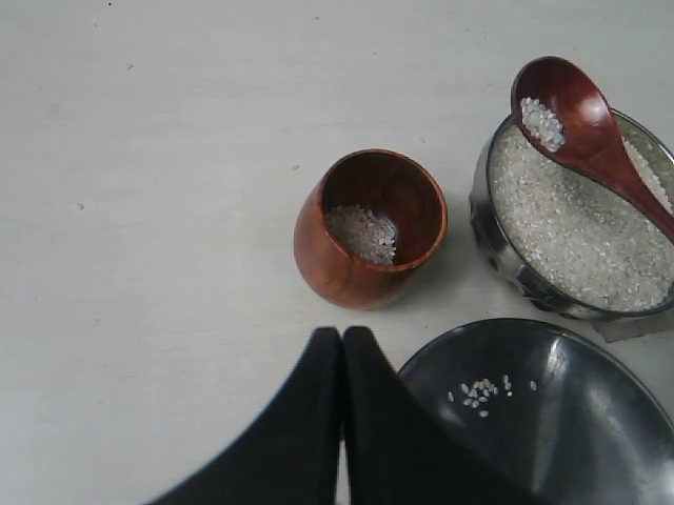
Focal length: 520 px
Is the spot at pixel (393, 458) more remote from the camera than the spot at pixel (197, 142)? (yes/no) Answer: No
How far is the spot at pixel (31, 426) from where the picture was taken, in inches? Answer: 9.9 in
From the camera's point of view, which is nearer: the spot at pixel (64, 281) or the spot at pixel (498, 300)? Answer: The spot at pixel (64, 281)
